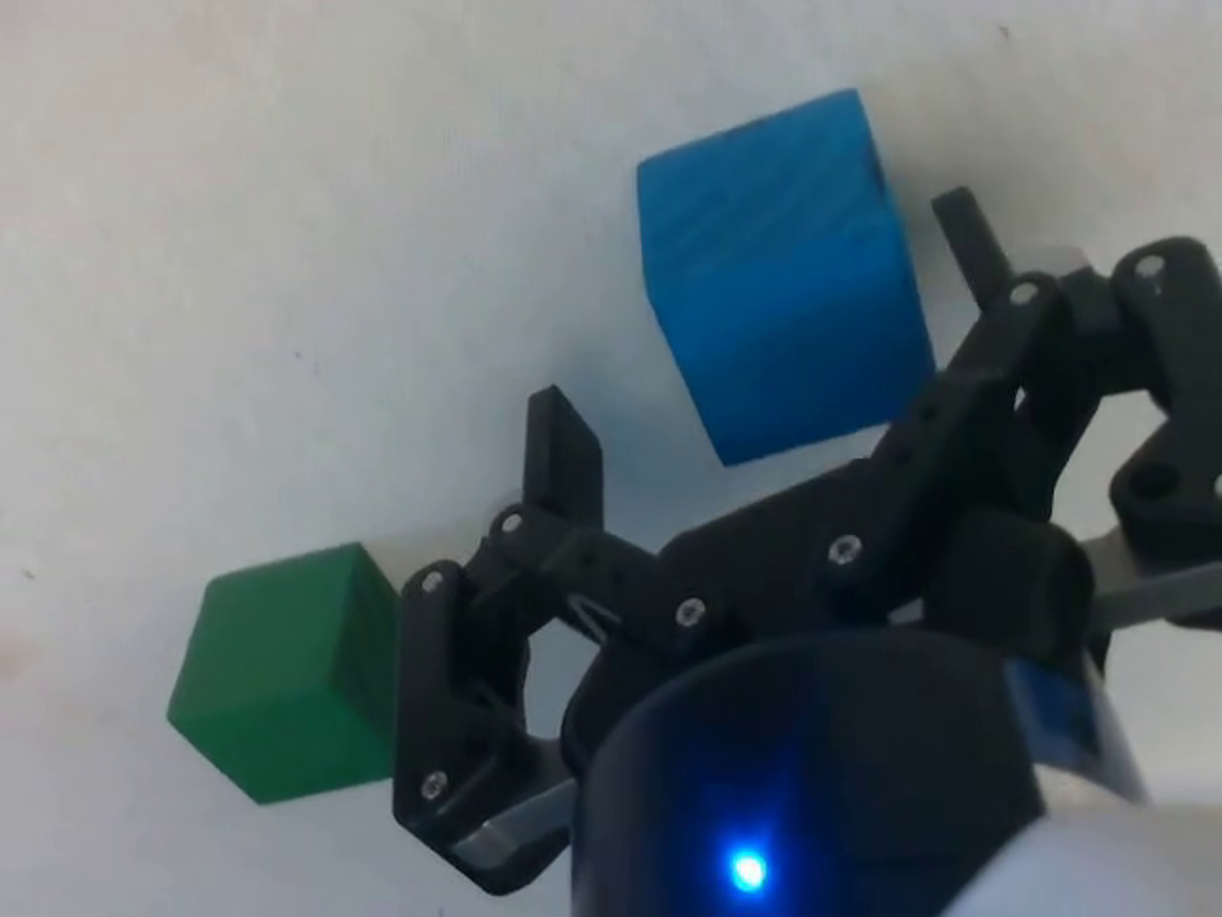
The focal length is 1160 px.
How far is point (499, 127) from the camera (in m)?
0.249
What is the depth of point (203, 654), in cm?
32.8
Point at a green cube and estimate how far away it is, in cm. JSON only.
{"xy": [281, 698], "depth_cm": 30.8}
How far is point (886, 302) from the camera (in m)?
0.218
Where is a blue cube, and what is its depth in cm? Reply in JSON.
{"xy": [774, 249], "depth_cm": 21.6}
